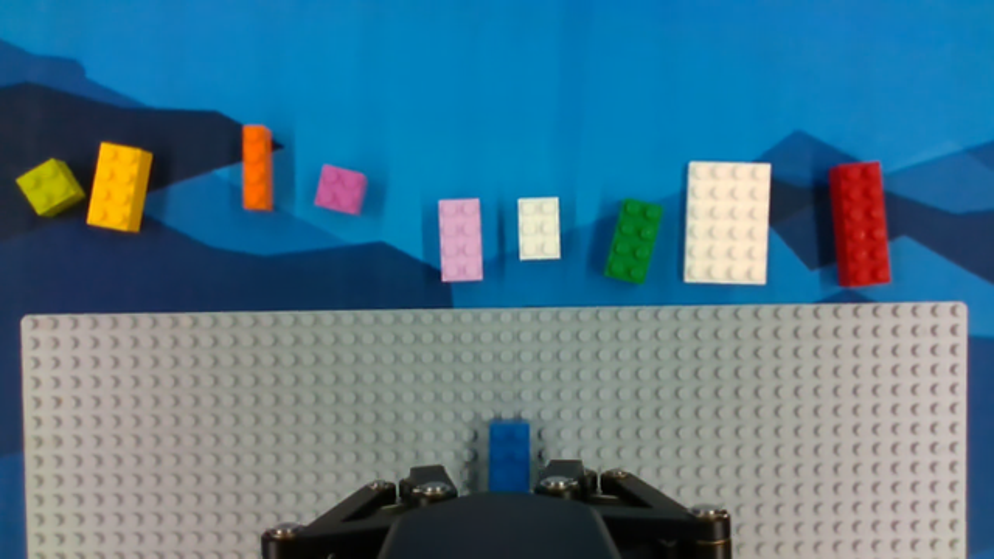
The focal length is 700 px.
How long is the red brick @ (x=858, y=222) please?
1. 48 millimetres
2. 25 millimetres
1
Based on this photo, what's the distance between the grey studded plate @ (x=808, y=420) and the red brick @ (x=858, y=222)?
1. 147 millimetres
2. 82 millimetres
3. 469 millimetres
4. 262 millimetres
2
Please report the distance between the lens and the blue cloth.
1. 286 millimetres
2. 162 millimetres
1
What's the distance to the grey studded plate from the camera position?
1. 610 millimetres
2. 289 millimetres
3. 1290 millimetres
2
